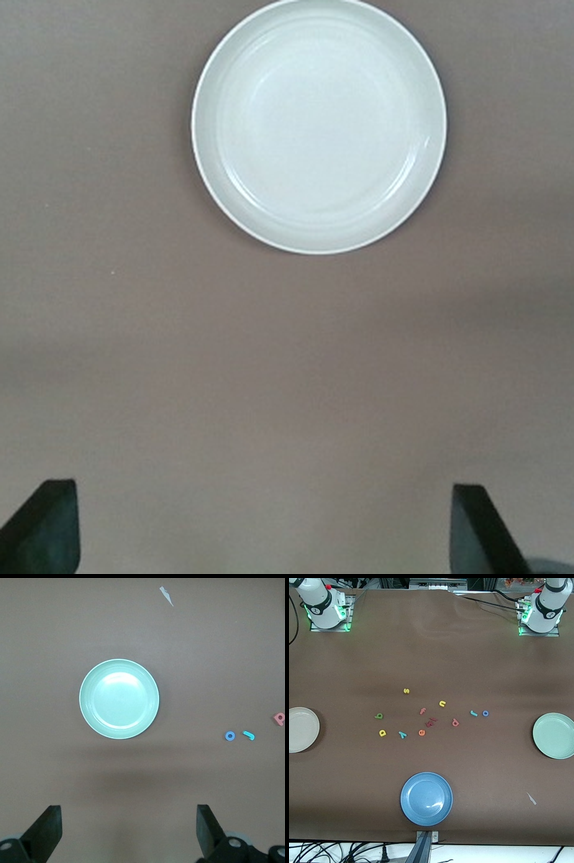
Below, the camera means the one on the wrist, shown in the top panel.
Input: Is the spot at pixel x=497, y=64 more in the foreground than the spot at pixel x=450, y=428? Write 1 for yes and 0 for no.
Output: 1
Input: I need to know which is nearer the camera, the beige plate at x=320, y=125 or the spot at pixel x=43, y=451.
Output: I'd say the beige plate at x=320, y=125.
Input: Of the spot at pixel x=266, y=515 and the spot at pixel x=53, y=14, is the latter farther from the camera? Write 1 for yes and 0 for no.
Output: 0
Input: What's the 3D distance the beige plate at x=320, y=125 to the spot at pixel x=322, y=437?
Output: Roughly 11.3 in.
